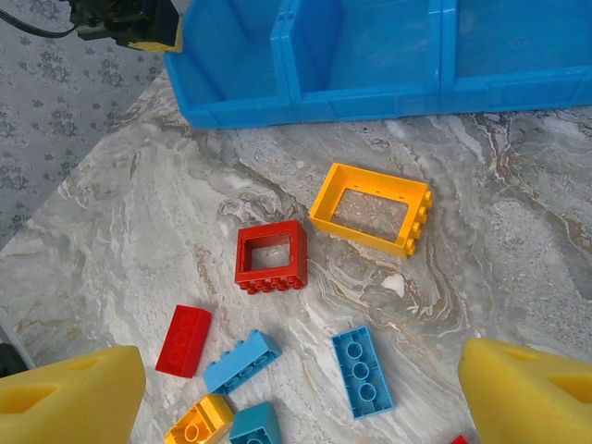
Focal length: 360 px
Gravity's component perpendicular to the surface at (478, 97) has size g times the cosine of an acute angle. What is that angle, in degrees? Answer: About 85 degrees.
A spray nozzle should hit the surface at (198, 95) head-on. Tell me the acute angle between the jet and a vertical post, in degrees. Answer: About 87 degrees.
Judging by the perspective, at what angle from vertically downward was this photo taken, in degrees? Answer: About 34 degrees.
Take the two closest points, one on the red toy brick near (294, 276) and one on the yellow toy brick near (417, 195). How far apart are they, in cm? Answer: About 1.1cm.
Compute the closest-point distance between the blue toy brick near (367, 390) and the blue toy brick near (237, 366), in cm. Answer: About 4.8cm.
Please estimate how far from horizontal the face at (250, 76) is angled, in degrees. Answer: About 2 degrees.
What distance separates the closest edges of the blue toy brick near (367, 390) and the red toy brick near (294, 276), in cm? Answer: About 5.7cm.
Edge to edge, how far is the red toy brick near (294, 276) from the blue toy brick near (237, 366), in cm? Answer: About 4.0cm.
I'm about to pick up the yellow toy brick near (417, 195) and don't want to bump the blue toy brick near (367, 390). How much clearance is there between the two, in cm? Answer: About 6.9cm.
